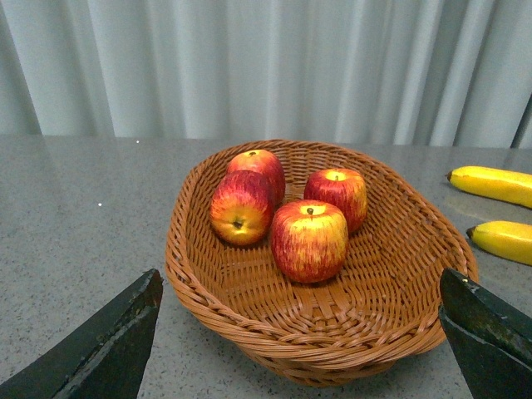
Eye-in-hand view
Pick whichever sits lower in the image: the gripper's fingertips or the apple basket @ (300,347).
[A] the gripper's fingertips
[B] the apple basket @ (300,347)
[B] the apple basket @ (300,347)
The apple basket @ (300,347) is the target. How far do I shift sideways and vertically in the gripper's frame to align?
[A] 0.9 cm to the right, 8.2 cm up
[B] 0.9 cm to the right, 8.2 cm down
[B] 0.9 cm to the right, 8.2 cm down
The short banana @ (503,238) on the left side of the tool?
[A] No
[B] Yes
[A] No
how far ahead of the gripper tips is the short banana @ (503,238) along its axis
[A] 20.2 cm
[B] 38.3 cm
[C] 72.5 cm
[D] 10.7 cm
[A] 20.2 cm
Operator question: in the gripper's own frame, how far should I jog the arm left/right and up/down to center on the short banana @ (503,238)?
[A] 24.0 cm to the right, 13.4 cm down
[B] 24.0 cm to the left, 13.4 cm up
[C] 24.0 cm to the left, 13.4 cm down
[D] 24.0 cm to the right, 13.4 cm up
[A] 24.0 cm to the right, 13.4 cm down
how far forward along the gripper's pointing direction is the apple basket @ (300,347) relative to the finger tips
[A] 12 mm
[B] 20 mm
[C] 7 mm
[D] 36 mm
[D] 36 mm
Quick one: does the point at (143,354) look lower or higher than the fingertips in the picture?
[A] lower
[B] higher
[A] lower
